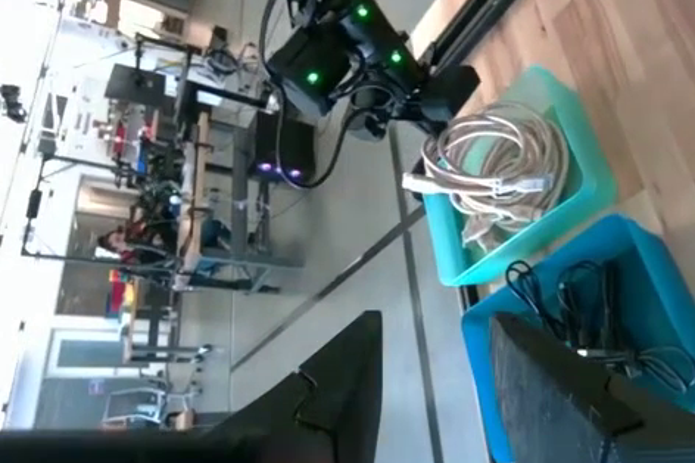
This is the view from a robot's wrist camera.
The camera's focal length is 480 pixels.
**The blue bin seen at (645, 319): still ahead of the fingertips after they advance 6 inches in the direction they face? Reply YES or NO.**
YES

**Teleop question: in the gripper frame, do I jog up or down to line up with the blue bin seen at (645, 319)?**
down

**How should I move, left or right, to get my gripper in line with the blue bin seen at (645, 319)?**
right

